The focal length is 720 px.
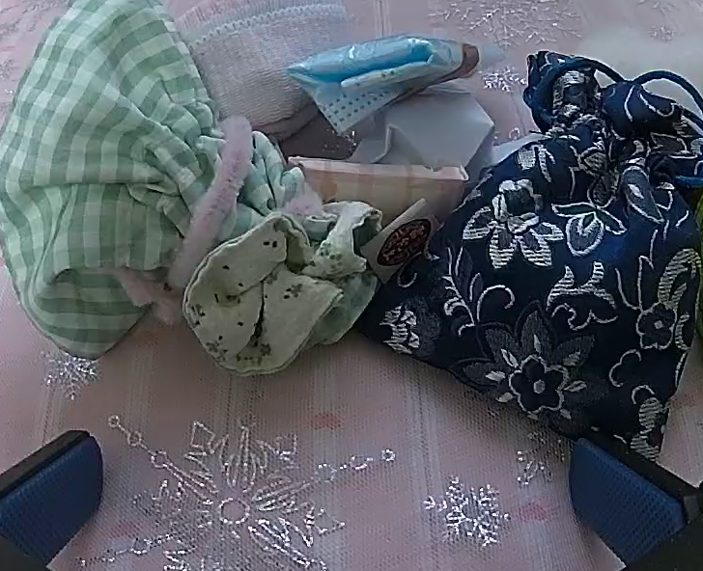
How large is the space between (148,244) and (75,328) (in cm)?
2.8

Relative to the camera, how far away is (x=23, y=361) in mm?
166

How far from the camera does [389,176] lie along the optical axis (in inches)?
6.80

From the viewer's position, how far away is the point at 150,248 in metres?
0.15

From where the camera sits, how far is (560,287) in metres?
0.15

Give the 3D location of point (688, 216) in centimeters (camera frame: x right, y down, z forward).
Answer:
(7.8, -1.6, 15.4)

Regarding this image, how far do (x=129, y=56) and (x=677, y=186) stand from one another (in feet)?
0.43

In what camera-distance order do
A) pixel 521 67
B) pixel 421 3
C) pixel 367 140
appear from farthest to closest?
pixel 421 3 > pixel 521 67 > pixel 367 140

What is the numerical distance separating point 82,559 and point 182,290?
0.203ft

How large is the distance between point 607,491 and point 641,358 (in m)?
0.04

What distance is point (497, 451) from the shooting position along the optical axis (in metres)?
0.16

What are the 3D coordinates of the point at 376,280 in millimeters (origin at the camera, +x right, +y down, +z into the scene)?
(6, -1, 171)

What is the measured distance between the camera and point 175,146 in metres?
0.15

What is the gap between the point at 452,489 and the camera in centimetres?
15.0

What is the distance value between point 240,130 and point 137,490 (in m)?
0.08

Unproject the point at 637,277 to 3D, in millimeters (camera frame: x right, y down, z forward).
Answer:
(61, -2, 146)

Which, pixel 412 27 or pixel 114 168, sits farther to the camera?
pixel 412 27

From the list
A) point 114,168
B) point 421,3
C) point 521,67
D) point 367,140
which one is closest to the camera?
point 114,168

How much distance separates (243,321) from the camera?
151 mm

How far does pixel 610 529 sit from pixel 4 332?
0.15 m

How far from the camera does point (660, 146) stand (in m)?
0.16

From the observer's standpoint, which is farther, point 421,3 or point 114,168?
point 421,3

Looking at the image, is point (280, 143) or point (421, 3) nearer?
point (280, 143)
